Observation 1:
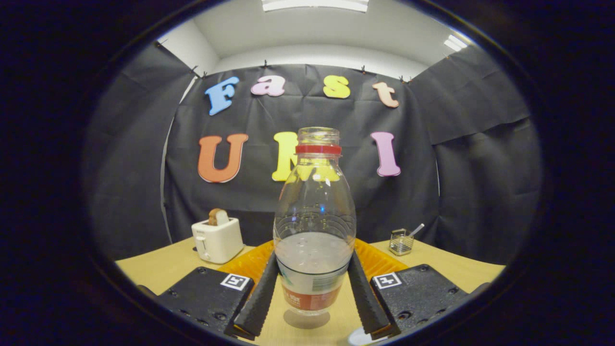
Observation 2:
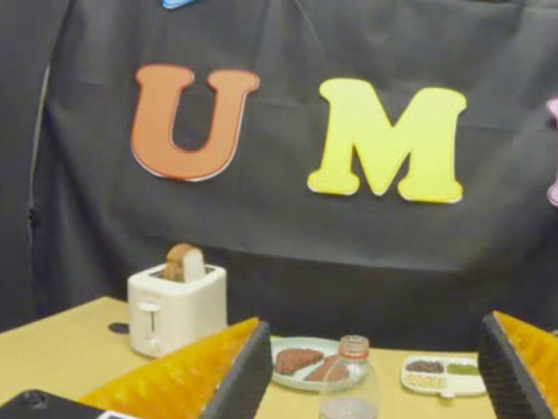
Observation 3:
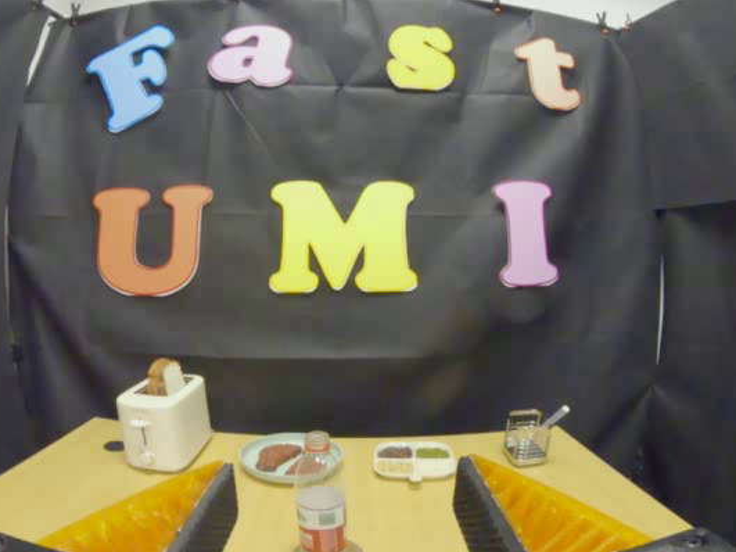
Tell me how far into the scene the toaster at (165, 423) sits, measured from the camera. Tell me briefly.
Estimated at 69.5 centimetres.

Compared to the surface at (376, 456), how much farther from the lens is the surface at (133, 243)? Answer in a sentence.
I'd say 19.3 centimetres.

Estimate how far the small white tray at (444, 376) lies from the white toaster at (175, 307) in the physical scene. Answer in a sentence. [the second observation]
I get 47.2 centimetres.

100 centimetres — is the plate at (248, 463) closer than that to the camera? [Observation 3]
Yes

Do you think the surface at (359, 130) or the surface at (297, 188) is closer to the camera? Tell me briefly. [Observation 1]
The surface at (297, 188), it seems.

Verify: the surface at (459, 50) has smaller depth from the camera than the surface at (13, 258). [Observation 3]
No

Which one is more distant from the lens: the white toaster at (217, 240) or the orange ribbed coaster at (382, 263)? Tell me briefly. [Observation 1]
The white toaster, I'd say.

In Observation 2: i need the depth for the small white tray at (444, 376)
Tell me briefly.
Roughly 69.3 centimetres from the viewpoint.

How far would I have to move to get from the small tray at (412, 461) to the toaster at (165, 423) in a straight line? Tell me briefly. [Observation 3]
approx 46.2 centimetres

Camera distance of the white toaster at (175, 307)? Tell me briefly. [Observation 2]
Looks like 69.2 centimetres.

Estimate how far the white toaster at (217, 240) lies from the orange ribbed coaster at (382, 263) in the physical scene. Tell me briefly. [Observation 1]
Estimated: 50.1 centimetres.

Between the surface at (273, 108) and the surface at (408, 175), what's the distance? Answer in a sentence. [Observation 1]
The distance is about 94.3 centimetres.

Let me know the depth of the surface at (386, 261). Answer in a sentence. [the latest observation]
The camera is 107.4 centimetres from the surface at (386, 261).

